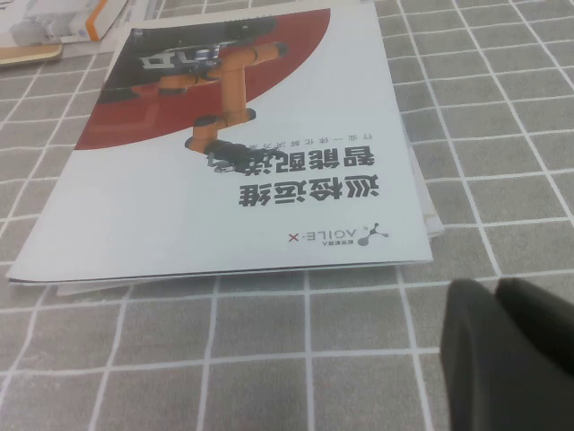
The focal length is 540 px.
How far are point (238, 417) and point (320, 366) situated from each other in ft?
0.14

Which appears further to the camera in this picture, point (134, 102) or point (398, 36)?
point (398, 36)

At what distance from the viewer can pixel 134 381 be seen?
251mm

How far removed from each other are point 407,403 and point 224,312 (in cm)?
9.7

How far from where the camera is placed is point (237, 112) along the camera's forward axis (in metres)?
0.36

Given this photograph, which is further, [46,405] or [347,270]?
[347,270]

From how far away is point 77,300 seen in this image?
0.954 feet

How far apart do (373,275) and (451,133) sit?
5.18 inches

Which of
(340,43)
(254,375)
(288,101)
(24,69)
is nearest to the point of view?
(254,375)

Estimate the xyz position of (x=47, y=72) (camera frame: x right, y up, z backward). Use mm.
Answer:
(-211, 135, -496)

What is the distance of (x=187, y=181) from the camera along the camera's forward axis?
0.32m

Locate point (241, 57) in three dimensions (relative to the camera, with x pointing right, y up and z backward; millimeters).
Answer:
(-29, 127, -420)

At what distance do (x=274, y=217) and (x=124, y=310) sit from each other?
0.09 m

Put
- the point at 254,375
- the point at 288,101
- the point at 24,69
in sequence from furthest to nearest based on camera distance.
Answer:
the point at 24,69
the point at 288,101
the point at 254,375

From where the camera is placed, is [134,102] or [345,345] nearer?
[345,345]

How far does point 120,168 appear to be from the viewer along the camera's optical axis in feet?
1.10

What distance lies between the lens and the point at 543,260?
0.890 feet

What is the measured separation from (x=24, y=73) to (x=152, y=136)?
22.2cm

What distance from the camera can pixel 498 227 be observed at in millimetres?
291

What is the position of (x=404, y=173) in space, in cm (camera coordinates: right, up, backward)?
(6.9, 2.7, -30.1)

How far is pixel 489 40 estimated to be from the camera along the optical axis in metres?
0.43

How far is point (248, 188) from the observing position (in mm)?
309

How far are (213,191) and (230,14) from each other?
23.5 cm
